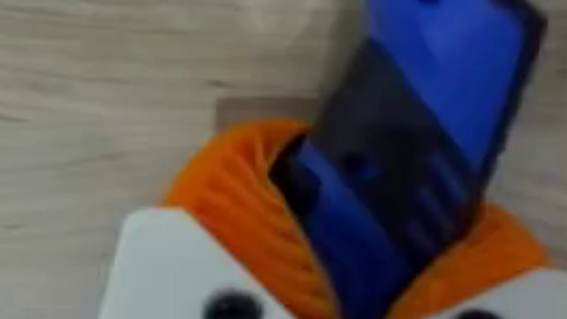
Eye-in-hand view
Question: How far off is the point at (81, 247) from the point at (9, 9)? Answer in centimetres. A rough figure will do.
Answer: 7cm

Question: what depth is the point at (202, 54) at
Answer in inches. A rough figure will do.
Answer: Depth: 8in.

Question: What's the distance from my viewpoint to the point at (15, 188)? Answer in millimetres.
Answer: It's 214mm away.

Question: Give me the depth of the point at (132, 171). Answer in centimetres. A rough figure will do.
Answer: Maybe 21cm.

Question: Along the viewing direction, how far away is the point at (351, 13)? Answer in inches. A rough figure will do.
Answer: Close to 8in.

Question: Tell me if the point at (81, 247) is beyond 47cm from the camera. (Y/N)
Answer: N

